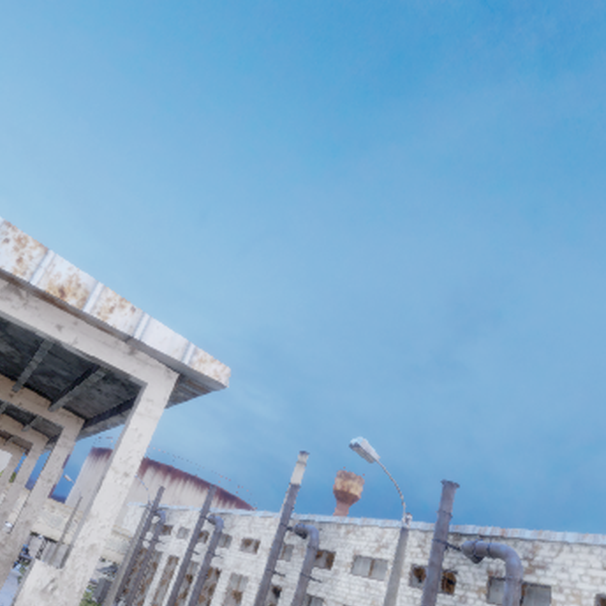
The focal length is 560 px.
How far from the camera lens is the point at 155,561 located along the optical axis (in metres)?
54.7

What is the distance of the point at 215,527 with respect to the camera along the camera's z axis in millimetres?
42827

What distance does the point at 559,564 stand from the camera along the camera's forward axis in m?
21.3

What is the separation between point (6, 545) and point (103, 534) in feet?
23.1

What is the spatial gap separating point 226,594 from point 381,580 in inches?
641

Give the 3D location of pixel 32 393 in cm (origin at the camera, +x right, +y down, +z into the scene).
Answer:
(-689, 234, 1368)

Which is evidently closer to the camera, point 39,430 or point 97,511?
point 97,511

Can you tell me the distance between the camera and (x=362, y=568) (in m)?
46.7

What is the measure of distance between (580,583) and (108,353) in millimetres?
19839

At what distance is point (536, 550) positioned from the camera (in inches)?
880

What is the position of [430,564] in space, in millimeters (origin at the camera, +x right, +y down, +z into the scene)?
(5372, 11352, 24414)

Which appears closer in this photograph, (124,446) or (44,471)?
(124,446)

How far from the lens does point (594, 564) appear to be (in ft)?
66.8

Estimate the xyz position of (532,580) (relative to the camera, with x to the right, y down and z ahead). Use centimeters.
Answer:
(860, 1061, 2182)

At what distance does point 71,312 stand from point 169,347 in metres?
1.50

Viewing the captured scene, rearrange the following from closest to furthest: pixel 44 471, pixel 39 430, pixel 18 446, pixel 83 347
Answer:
pixel 83 347 < pixel 44 471 < pixel 39 430 < pixel 18 446

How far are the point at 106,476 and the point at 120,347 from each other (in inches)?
73.3

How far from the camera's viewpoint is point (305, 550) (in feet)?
112

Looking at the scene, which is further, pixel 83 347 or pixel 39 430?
pixel 39 430

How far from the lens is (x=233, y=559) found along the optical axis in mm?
40747

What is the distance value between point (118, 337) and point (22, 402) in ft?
23.4

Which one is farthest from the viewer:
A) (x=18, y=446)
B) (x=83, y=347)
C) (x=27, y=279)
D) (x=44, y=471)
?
(x=18, y=446)

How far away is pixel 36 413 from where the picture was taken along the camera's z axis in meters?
13.6
